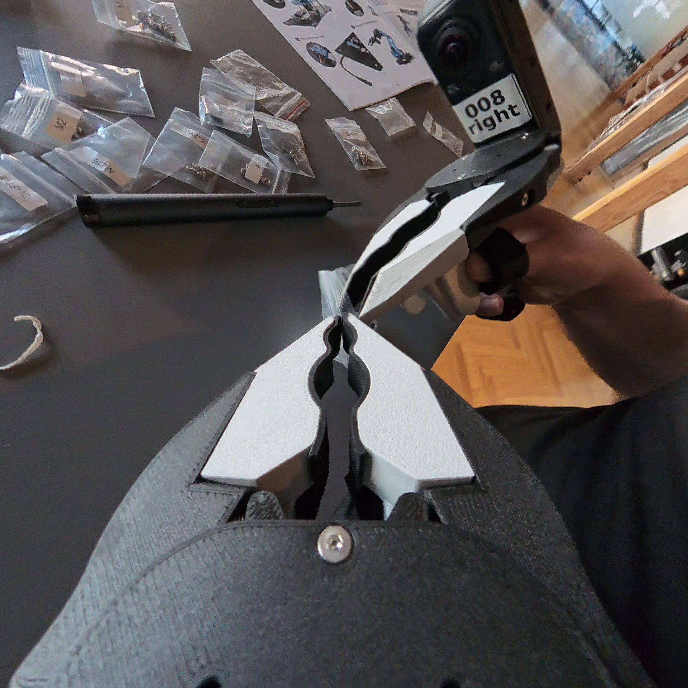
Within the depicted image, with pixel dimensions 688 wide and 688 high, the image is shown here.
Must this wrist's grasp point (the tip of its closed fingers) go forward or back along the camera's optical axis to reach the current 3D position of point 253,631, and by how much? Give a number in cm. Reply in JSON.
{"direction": "back", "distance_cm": 11.2}

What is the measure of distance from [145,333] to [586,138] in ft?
21.483

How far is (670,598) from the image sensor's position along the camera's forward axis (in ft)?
0.424

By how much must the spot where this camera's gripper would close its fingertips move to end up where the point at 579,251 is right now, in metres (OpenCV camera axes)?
(0.162, -0.049, 0.045)

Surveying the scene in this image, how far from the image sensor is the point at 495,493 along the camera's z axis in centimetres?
6.2

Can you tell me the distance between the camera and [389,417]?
7.9 cm

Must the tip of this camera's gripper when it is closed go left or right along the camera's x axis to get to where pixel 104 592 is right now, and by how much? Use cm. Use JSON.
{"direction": "left", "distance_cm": 3.9}

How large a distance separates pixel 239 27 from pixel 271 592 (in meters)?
0.418

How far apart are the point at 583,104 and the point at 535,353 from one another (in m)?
5.403

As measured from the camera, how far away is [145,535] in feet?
0.181

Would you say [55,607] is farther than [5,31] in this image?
No

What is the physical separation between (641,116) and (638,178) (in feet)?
7.196

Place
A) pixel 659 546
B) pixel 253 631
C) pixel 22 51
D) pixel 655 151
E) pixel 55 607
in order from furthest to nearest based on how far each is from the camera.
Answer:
pixel 655 151
pixel 22 51
pixel 659 546
pixel 55 607
pixel 253 631

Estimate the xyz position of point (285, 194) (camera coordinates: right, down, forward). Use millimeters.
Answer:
(-46, -118, 227)

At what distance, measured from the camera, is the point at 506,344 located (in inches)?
78.81

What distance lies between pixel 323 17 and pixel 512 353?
2083 millimetres

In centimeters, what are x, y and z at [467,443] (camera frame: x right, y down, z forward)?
(3.1, 2.5, 7.2)

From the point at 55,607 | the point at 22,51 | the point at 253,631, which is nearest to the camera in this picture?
the point at 253,631

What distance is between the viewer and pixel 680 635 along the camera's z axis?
12.3cm

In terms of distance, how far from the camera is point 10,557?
0.363ft

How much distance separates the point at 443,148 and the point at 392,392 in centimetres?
39.4

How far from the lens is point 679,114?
12.496 ft

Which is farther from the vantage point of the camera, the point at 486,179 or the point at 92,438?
the point at 486,179

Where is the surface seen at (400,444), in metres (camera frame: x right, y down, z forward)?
(0.014, 0.025, 0.072)

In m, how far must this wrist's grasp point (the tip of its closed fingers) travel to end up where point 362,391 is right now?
0.058

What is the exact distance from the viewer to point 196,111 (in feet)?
0.722
